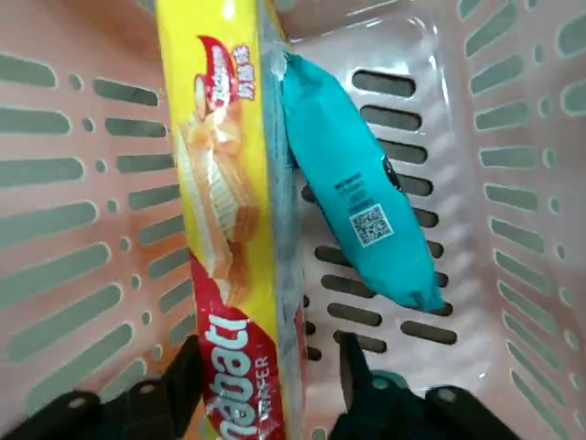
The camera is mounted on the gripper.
Distance from camera to the long yellow wafer packet near (229, 229): does it exceed 25cm?
=> No.
Is it the case that the surface at (257, 162) is closer to the camera than the small teal packet near (362, 206)?
=> Yes.
Q: distance between the small teal packet near (362, 206) and the long yellow wafer packet near (229, 229), in centimetres?
=> Somewhere around 6.6cm.
I'd like to know which is nearer the camera: the surface at (486, 118) or the surface at (12, 227).
=> That would be the surface at (12, 227).
What's the distance to the surface at (25, 225) from the camera position, in centimetres?
=> 10.7cm.
the depth at the surface at (199, 394), in centimetres?
=> Close to 13.7cm.
